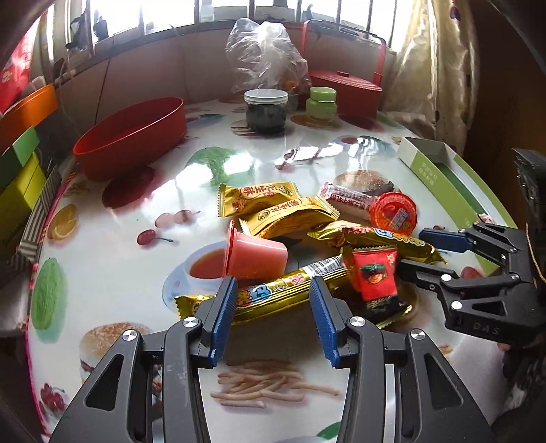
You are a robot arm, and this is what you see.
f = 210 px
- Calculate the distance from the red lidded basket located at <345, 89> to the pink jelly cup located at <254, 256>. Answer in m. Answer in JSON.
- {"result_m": 0.418}
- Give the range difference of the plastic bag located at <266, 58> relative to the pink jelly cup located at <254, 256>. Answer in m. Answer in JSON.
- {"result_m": 0.163}
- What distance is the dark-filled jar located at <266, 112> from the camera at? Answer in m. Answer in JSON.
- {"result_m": 0.289}
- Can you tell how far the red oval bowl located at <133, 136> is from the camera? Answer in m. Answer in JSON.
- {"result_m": 0.208}
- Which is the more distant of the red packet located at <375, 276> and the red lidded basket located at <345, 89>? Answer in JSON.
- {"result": "red lidded basket"}
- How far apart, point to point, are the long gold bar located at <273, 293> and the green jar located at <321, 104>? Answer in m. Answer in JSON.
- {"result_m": 0.344}
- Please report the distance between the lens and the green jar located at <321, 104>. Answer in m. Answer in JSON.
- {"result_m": 0.325}
